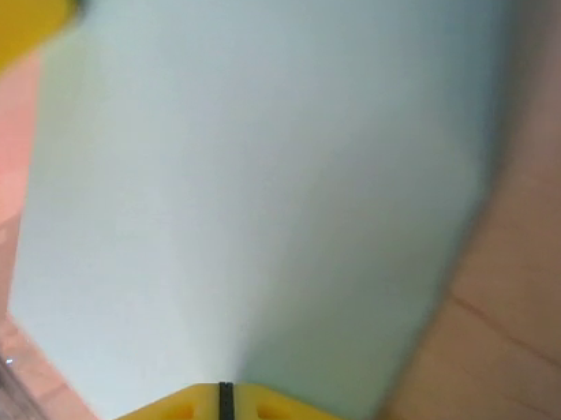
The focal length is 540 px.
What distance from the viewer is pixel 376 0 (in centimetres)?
5.6

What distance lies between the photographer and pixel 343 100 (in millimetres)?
64

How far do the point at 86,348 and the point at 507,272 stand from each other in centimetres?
15.0

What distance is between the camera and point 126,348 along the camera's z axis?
14.6 centimetres

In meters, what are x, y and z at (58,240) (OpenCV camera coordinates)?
(-0.066, 0.009, 0.153)

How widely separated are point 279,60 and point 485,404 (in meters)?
0.049

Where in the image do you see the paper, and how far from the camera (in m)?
(268,141), 0.075 m

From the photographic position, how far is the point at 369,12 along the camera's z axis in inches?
2.25

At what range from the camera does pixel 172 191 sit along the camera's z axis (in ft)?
0.319

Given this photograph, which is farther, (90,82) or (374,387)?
(90,82)

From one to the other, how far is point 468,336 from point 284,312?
0.031 m

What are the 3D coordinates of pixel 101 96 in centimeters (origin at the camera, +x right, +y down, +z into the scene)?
(-3.5, -2.2, 10.2)

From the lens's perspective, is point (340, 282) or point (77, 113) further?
point (77, 113)

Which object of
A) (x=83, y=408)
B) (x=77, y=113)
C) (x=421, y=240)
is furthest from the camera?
(x=83, y=408)

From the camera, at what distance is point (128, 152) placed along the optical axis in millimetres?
103

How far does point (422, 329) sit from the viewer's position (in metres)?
0.069

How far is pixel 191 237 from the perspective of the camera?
99 mm
